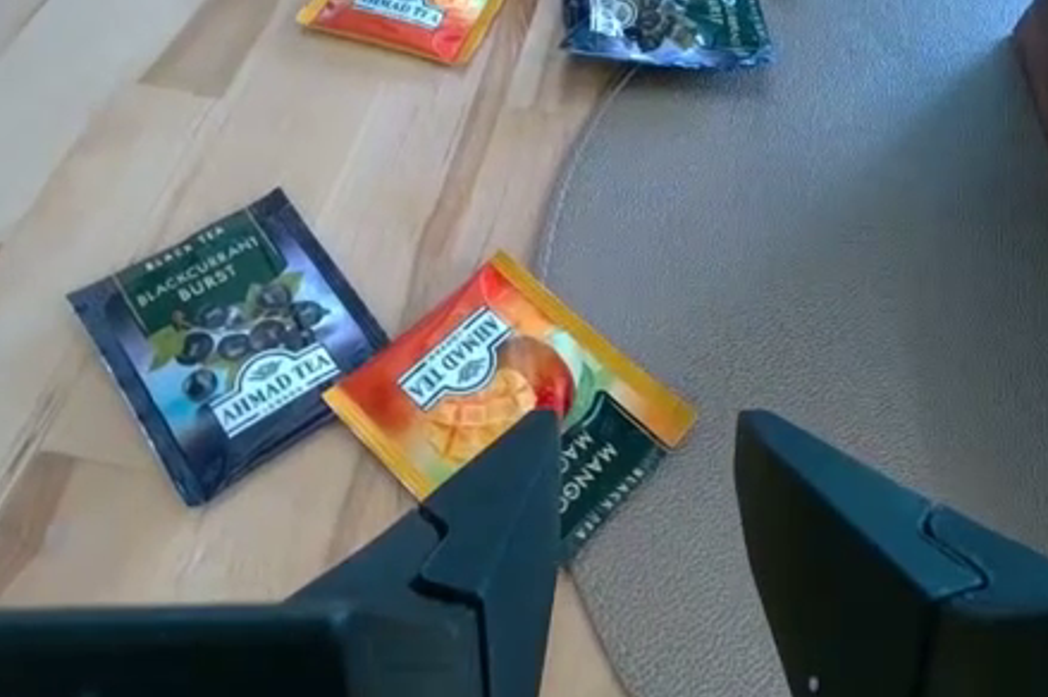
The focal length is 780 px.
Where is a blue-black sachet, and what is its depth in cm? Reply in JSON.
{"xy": [220, 375], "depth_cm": 20.6}
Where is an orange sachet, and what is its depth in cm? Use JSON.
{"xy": [504, 387], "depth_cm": 20.6}
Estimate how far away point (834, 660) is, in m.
0.075
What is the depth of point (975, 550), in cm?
6.6
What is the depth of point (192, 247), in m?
0.226
